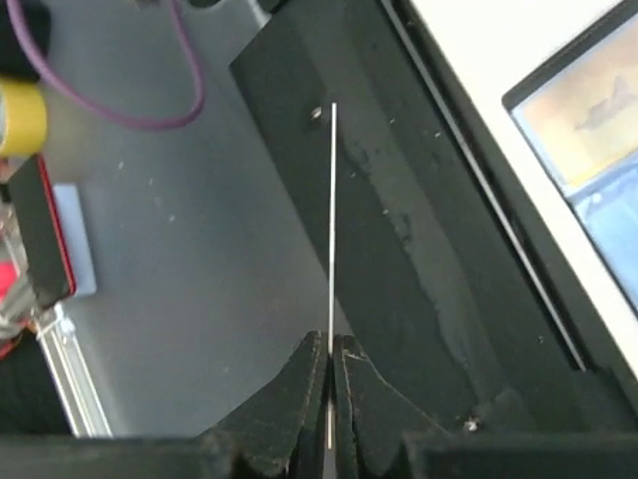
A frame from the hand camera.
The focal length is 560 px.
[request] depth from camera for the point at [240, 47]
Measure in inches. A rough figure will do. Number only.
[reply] 18
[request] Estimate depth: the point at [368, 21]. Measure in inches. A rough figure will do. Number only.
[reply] 15
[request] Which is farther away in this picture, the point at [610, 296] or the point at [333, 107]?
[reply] point at [333, 107]
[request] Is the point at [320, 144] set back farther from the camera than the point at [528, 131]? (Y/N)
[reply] Y
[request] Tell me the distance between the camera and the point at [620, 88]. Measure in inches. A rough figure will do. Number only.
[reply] 11
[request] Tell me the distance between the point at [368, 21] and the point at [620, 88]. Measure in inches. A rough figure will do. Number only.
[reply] 7
